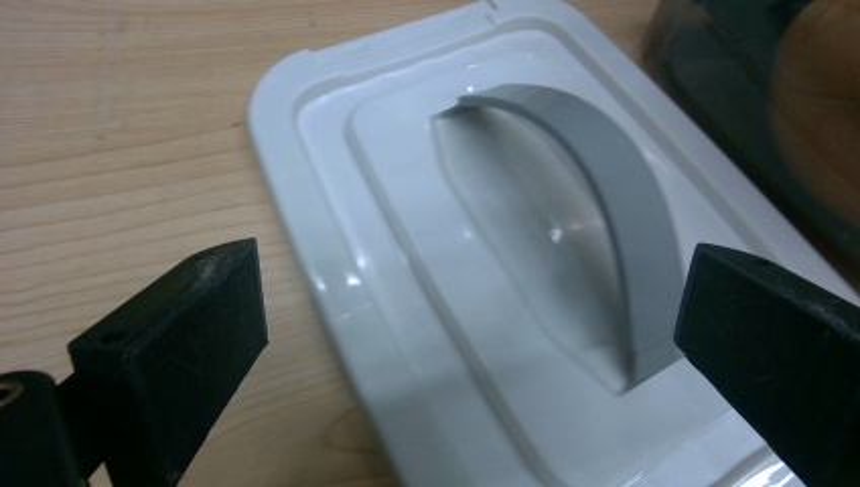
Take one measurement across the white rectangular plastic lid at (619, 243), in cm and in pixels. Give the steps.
True size ≈ 20.5 cm
Endpoints: (293, 243), (808, 243)
Size in pixels = 808 - 293 = 515 px
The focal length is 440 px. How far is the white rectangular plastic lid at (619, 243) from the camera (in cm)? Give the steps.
Depth = focal length * true size / size in pixels = 440 * 20.5 / 515 = 17.5 cm
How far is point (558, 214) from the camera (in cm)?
17.9
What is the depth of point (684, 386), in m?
0.151
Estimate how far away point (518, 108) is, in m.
0.153
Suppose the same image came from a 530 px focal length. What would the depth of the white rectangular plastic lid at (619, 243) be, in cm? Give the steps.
Depth = focal length * true size / size in pixels = 530 * 20.5 / 515 = 21.1 cm
